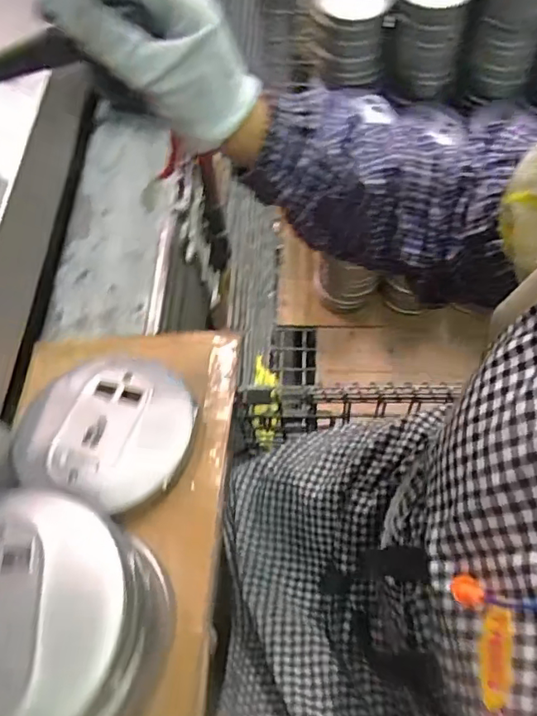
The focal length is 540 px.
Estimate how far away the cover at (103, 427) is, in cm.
42.5
